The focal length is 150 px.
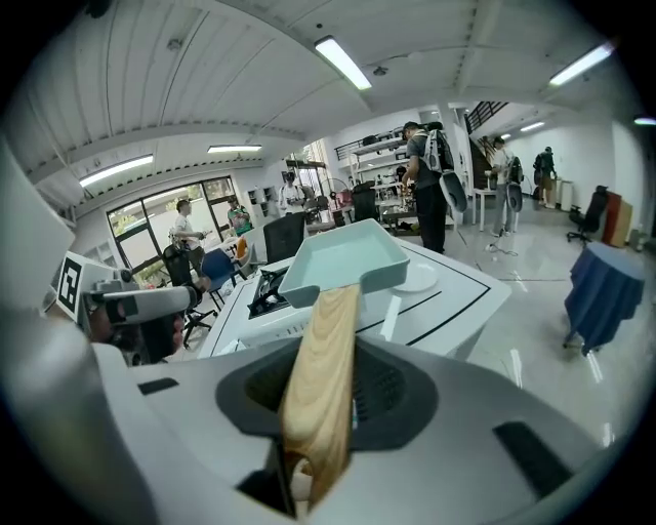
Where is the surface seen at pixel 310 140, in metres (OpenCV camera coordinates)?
(-0.472, -3.145, 3.497)

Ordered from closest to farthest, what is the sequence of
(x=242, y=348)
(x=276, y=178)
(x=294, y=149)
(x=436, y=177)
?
(x=242, y=348) → (x=436, y=177) → (x=294, y=149) → (x=276, y=178)

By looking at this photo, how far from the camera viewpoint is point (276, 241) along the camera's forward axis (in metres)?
1.234

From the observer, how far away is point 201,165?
9.723 ft

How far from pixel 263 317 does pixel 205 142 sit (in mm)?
3789

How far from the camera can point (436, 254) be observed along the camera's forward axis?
0.474 m

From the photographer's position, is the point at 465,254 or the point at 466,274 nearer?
the point at 466,274

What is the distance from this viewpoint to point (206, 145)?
88.18 inches

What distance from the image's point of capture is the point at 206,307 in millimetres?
2151

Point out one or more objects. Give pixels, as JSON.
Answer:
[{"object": "wooden handle", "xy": [326, 358]}, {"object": "glossy floor", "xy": [523, 348]}]

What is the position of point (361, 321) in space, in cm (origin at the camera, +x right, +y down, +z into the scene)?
(7.2, 13.4, 31.8)

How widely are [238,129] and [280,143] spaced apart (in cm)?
146.0

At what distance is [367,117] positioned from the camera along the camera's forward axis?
2678 millimetres

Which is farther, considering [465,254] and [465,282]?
[465,254]

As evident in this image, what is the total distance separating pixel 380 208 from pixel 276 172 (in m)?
3.995

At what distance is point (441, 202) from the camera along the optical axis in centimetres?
133.2

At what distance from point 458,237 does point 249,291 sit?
307.5cm

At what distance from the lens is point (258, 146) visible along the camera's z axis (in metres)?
2.611
